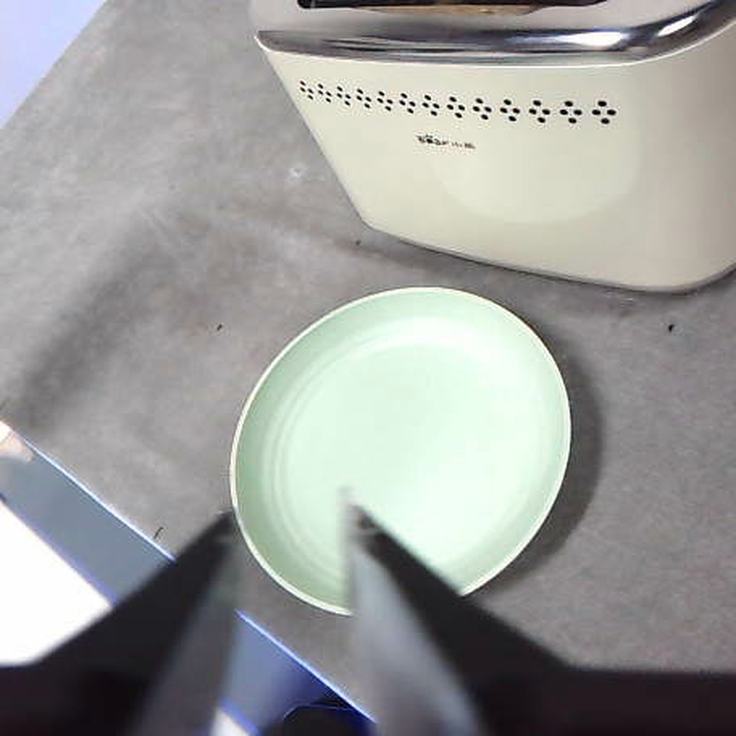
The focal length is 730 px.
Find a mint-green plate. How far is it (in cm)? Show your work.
Position in the image: (418, 402)
Opposite edges: (232, 475), (569, 417)
Size in the image = √((569 − 232)² + (475 − 417)²) = 342 px
Real size ≈ 19.2 cm
Distance from the camera = focal length × real size / size in the image = 730 × 19.2 / 342 = 41.0 cm
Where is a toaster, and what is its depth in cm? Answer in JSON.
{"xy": [598, 141], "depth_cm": 30.6}
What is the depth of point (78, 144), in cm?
75.8
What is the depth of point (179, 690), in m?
0.085
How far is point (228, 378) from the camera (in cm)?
51.4
